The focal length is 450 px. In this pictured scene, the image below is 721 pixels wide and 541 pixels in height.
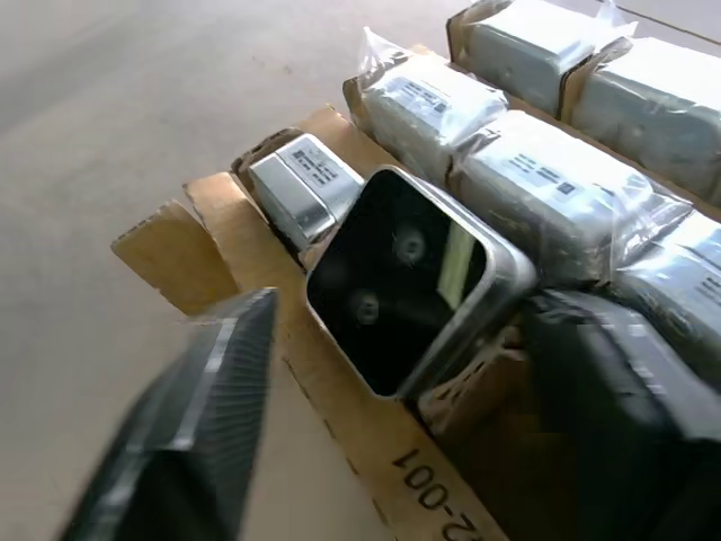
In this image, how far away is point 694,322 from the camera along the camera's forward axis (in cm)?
8.2

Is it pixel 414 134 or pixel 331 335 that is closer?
pixel 331 335

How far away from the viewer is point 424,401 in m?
0.099

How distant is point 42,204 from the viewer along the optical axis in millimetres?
237

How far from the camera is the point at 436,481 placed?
0.090m

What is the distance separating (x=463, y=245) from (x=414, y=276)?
1.3 centimetres

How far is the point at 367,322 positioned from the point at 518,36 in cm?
11.2

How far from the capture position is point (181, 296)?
153 millimetres

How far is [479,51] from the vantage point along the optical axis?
15.9 cm

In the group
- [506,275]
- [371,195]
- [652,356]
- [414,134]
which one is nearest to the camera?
[652,356]

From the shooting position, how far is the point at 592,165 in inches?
4.31

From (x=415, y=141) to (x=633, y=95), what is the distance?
62 mm

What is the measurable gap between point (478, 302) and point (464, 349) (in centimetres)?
1.3

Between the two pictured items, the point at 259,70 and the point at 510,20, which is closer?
the point at 510,20

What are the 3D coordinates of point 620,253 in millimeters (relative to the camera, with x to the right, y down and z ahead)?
(58, -3, 96)

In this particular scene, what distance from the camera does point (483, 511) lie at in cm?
8.5

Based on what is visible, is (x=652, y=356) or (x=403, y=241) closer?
(x=652, y=356)

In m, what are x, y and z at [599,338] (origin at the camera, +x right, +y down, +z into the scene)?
(0.039, 0.011, 0.071)

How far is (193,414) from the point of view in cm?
6.0

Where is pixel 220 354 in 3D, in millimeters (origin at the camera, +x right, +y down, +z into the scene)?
(-21, 14, 69)

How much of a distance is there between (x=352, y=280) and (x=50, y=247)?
7.30 inches

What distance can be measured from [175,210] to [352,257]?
68 mm

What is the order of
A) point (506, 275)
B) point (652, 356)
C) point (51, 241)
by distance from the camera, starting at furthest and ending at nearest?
point (51, 241) > point (506, 275) > point (652, 356)
